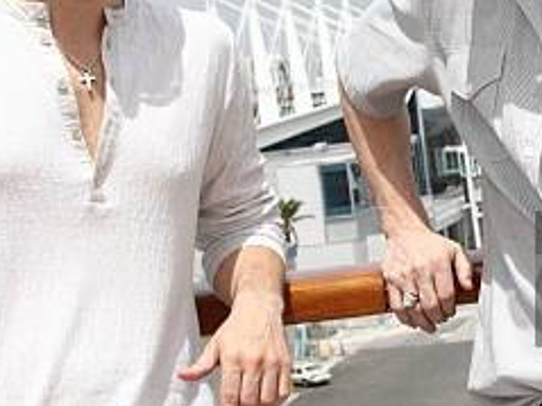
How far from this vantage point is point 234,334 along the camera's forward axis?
1864 millimetres

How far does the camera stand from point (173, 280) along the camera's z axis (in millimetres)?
1853

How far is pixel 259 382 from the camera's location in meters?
1.86

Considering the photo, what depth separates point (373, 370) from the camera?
4216 cm

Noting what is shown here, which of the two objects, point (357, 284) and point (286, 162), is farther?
point (286, 162)

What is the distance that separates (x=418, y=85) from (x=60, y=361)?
1.90 ft

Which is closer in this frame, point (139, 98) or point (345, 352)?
point (139, 98)

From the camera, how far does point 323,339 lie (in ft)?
141

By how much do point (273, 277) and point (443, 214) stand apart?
134 ft

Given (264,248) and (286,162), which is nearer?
(264,248)

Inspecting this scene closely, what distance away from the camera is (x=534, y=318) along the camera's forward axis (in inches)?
70.4

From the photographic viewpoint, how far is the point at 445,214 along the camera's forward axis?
42423 mm

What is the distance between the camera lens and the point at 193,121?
188cm

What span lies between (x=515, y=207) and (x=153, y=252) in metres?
0.45

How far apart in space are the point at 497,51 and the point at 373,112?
0.25 meters

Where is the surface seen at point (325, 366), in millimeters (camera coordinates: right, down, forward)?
(1497, 4449, 40958)

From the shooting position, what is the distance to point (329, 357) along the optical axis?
4244cm

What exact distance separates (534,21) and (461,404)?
39.1 meters

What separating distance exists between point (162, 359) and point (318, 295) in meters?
0.34

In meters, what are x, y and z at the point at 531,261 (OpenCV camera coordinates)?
(0.32, 0.07, 1.80)

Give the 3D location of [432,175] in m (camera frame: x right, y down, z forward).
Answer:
(4.85, -0.81, 44.73)
